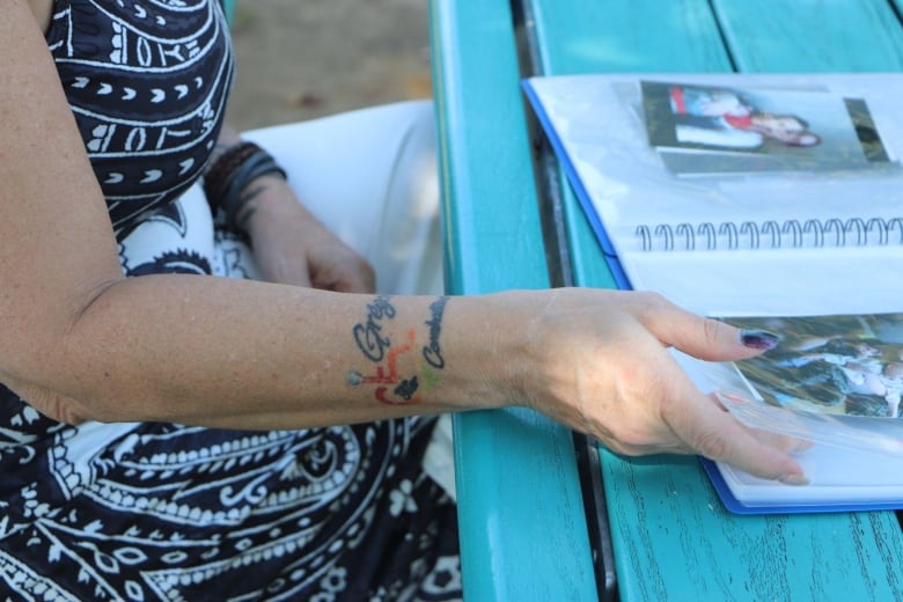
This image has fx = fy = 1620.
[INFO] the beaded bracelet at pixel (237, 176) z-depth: 1121 mm.
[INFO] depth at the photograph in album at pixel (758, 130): 973 mm.
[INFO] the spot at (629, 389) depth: 779 mm.
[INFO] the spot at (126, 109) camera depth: 881 mm.
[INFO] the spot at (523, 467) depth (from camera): 805 mm.
